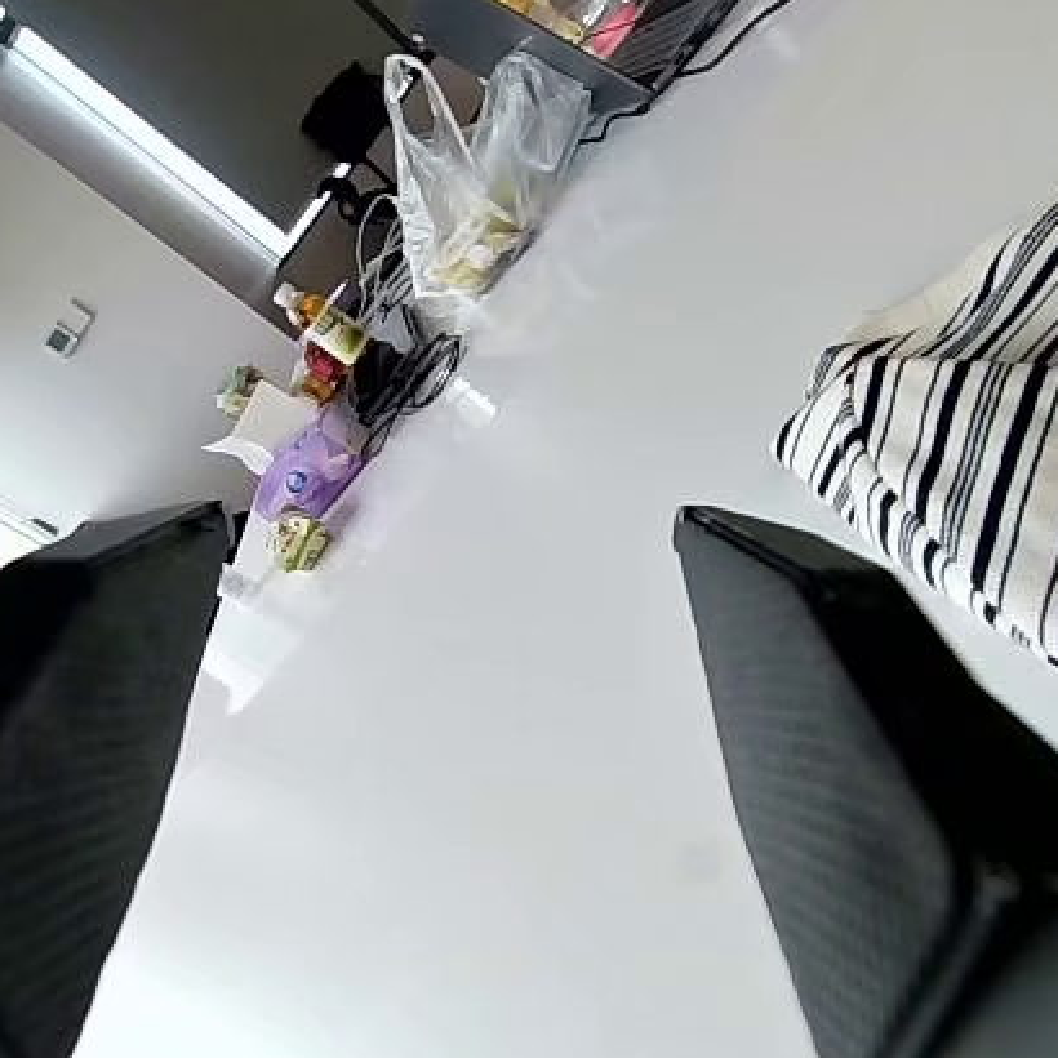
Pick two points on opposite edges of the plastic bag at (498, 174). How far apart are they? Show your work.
Real size ≈ 16.7 cm
Opposite edges: (397, 177), (560, 173)
Size in the image = √((560 - 397)² + (177 - 173)²) = 163 px
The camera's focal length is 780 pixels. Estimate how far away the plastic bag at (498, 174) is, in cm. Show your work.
Depth = focal length · real size / size in the image = 780 · 16.7 / 163 = 79.9 cm
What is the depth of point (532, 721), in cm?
31.1
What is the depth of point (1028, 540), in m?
0.176
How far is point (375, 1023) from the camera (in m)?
0.282
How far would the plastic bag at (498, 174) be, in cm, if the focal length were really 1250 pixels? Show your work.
Depth = focal length · real size / size in the image = 1250 · 16.7 / 163 = 128.1 cm
